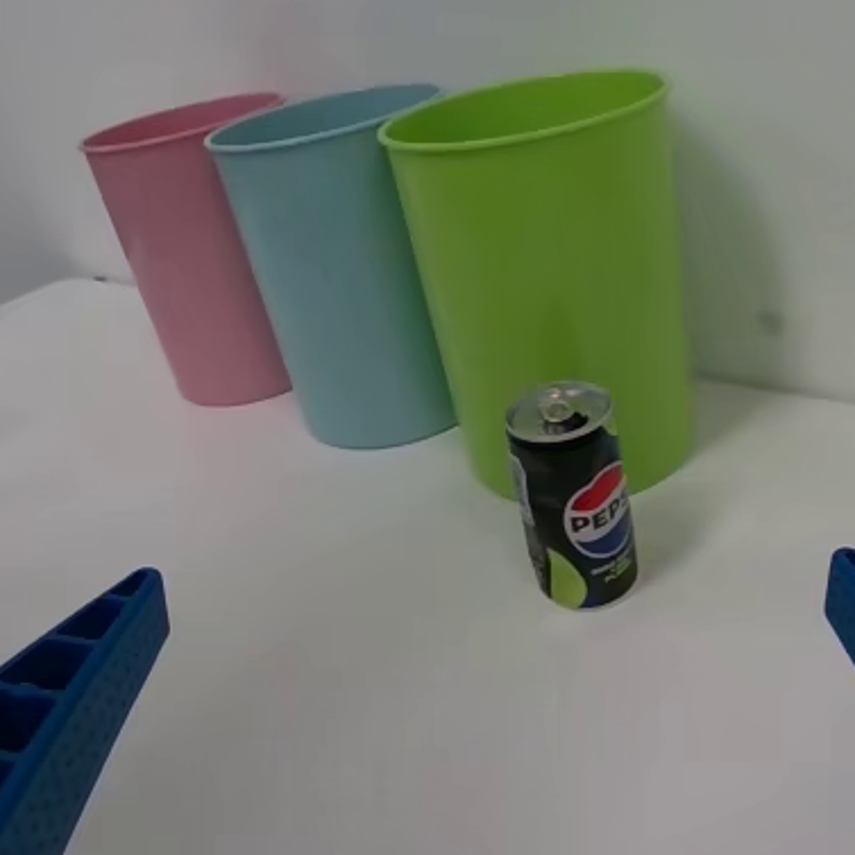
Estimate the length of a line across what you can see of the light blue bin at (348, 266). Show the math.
Real span: about 26.0 cm
Edge pixels: (323, 97), (340, 446)
Span in the image = sqrt((340 - 323)^2 + (446 - 97)^2) = 349 px
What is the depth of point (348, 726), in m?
0.403
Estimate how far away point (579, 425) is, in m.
0.410
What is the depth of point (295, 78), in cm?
73.9
